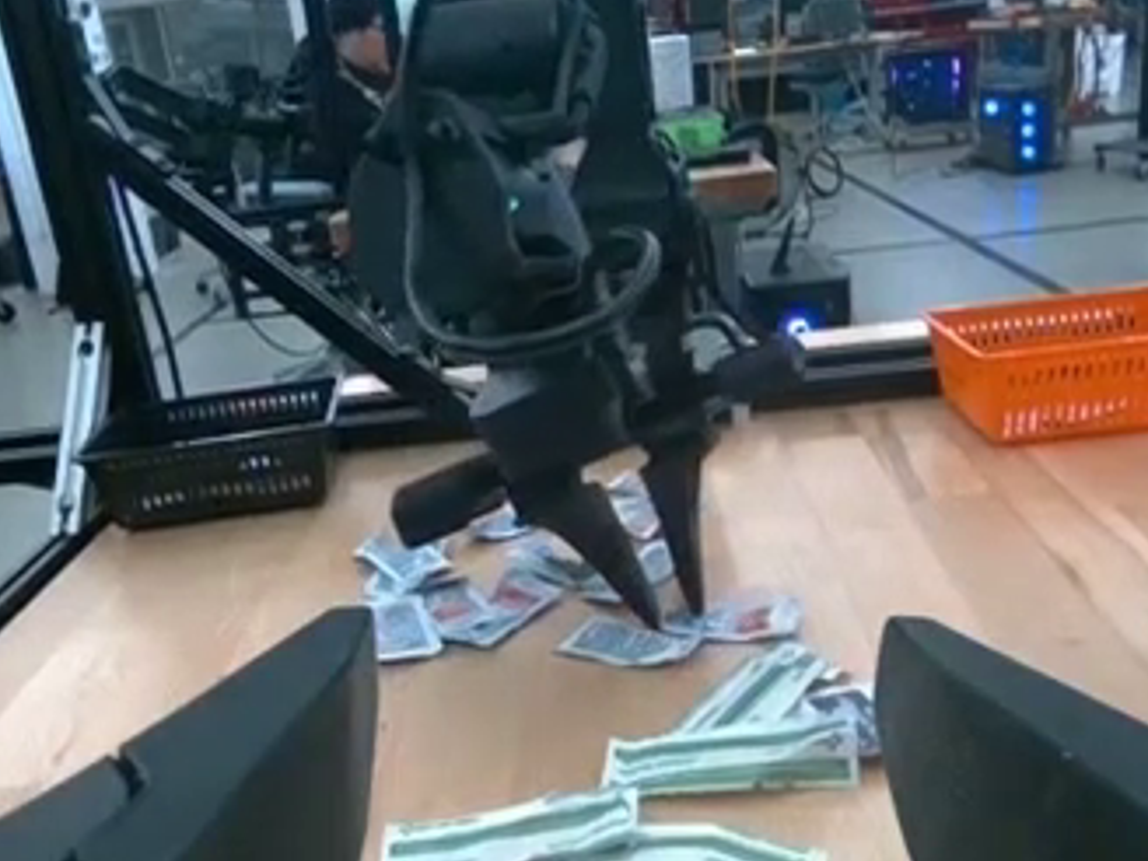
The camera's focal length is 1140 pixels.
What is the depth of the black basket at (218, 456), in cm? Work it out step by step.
True span ≈ 14.2 cm
Edge pixels: (91, 474), (330, 440)
Span in pixels = sqrt((330 - 91)^2 + (474 - 440)^2) = 241 px
Distance = focal length * true span / span in pixels = 1140 * 14.2 / 241 = 67.2 cm
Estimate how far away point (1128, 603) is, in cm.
46.8
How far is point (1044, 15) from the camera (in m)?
4.129
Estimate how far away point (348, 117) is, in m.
2.383
